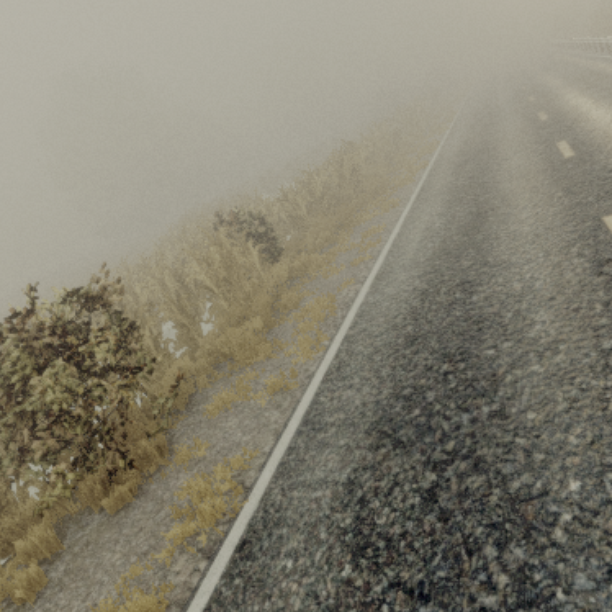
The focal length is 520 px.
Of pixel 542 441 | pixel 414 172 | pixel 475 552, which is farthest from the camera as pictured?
pixel 414 172

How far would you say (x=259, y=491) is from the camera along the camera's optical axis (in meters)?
5.00

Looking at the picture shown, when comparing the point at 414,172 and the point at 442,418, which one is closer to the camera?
the point at 442,418

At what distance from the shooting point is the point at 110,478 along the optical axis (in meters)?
6.31

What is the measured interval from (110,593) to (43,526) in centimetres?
216

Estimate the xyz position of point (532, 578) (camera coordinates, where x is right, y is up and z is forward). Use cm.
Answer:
(120, -143, 305)

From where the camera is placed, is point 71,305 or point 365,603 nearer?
point 365,603

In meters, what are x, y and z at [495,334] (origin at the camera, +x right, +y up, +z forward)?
(1.90, -0.25, 5.49)

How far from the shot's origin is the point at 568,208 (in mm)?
7778

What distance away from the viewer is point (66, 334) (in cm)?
640

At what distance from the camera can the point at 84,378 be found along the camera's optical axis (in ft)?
21.3

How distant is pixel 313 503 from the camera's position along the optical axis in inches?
176

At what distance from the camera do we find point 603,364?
4347 millimetres

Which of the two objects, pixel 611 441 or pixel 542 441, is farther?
pixel 542 441

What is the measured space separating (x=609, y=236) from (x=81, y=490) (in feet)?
22.5

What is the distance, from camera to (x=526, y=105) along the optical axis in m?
19.7

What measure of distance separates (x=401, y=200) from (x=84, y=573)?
40.0 feet

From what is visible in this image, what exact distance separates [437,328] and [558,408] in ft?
7.21

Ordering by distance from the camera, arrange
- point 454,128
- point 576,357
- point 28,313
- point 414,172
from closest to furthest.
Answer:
point 576,357, point 28,313, point 414,172, point 454,128

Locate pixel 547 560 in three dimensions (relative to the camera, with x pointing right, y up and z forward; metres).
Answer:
(1.30, -1.36, 3.10)
